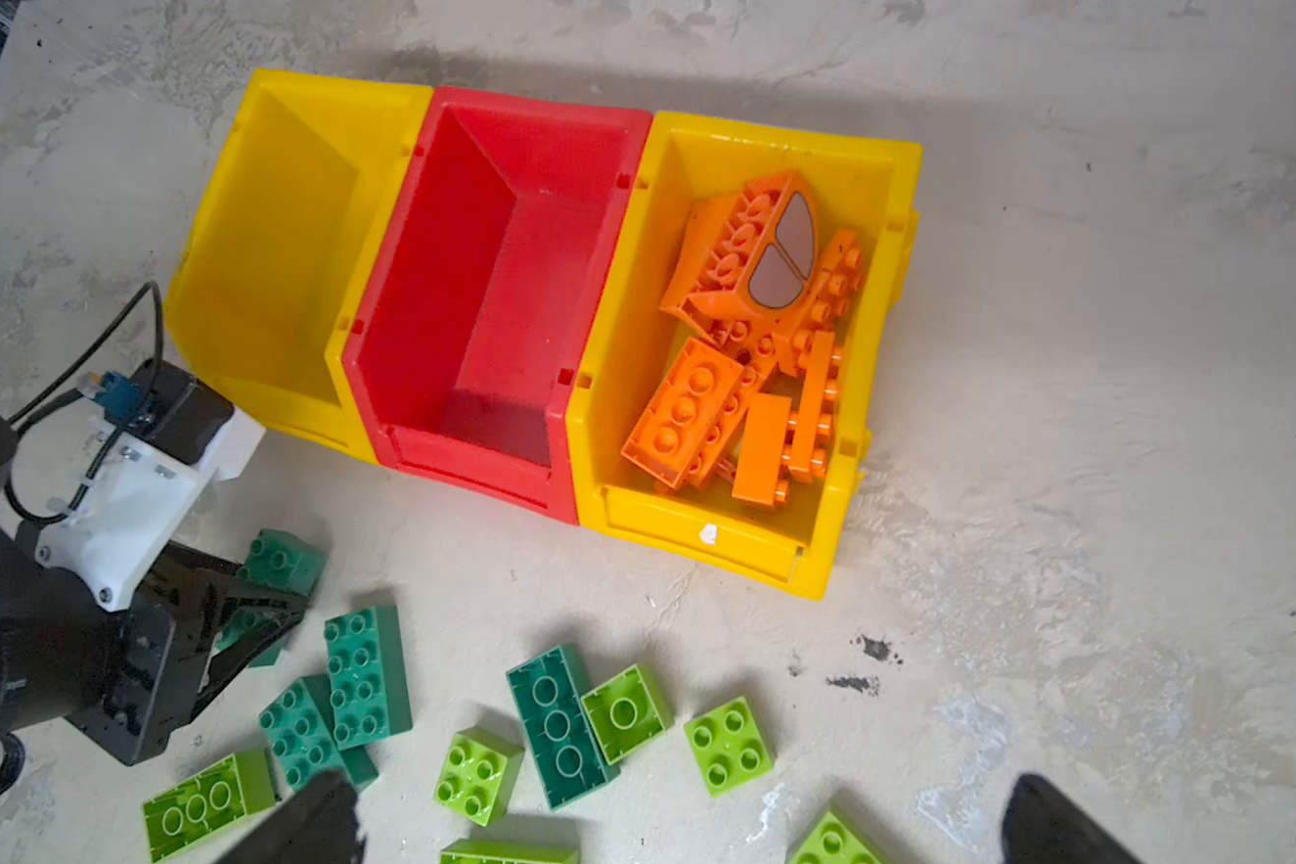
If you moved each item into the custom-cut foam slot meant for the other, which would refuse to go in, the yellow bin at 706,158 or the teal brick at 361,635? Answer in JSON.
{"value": "the yellow bin"}
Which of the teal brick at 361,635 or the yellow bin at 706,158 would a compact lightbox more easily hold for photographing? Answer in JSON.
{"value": "the teal brick"}
